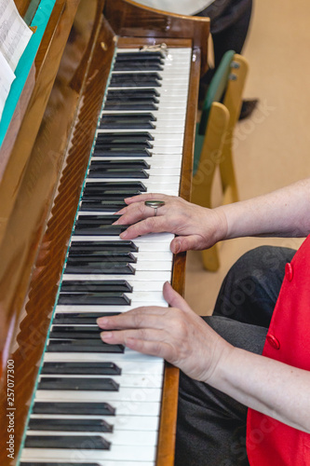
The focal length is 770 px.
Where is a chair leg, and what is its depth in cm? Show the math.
Position in the image: (209, 170)
Opposite edges: (204, 267), (215, 102)
Size in pixels = √((215 − 204)² + (267 − 102)²) = 165 px
Real size ≈ 29.3 cm
Depth = focal length × real size ÷ size in pixels = 770 × 29.3 ÷ 165 = 136.7 cm
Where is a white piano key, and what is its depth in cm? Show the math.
Position in the image: (93, 454)
Opposite edges: (21, 455), (155, 454)
Size in pixels = √((155 − 21)² + (455 − 454)²) = 134 px
Real size ≈ 15.0 cm
Depth = focal length × real size ÷ size in pixels = 770 × 15.0 ÷ 134 = 86.2 cm
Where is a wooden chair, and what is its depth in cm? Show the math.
Position in the image: (219, 140)
Opposite edges: (204, 267), (230, 50)
Size in pixels = √((230 − 204)² + (267 − 50)²) = 219 px
Real size ≈ 38.8 cm
Depth = focal length × real size ÷ size in pixels = 770 × 38.8 ÷ 219 = 136.4 cm
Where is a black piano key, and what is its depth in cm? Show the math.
Position in the image: (67, 442)
Opposite edges: (25, 441), (110, 444)
Size in pixels = √((110 − 25)² + (444 − 441)²) = 85 px
Real size ≈ 9.6 cm
Depth = focal length × real size ÷ size in pixels = 770 × 9.6 ÷ 85 = 87.0 cm
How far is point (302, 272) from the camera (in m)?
0.98
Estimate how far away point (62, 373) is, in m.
0.91
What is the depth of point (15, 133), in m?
0.97
